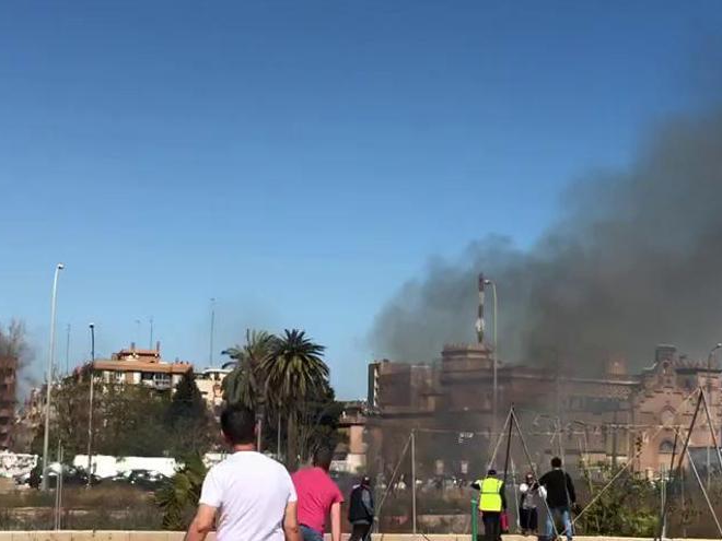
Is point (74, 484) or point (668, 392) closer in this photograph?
point (74, 484)

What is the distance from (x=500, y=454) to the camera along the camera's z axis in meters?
52.6

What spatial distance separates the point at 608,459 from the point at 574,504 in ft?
71.7

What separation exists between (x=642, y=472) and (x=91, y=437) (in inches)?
1704

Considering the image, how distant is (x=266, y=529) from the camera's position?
228 inches

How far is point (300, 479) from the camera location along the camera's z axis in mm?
10674

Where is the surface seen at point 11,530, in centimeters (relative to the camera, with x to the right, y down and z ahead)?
(-686, 511, 2320)

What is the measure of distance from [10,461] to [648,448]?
131ft

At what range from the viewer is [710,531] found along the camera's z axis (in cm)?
2382

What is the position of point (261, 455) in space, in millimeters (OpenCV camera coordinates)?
(-498, 930, 5939)

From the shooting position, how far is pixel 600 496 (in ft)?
78.3

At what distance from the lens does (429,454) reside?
5286 cm

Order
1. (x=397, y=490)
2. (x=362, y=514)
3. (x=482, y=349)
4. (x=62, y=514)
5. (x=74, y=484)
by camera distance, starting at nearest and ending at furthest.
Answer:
(x=362, y=514) < (x=62, y=514) < (x=397, y=490) < (x=74, y=484) < (x=482, y=349)

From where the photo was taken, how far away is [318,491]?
10447 millimetres

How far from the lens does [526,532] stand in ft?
76.2

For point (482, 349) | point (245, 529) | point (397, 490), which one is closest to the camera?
point (245, 529)

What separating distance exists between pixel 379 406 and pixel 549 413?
10441mm

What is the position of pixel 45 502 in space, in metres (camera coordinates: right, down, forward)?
(-10.02, 7.36, 37.51)

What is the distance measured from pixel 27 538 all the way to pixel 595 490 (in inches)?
461

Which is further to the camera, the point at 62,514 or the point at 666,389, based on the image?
the point at 666,389

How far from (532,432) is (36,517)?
2796cm

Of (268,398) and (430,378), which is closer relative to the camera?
(430,378)

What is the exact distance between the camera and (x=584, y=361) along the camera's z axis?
63.0m
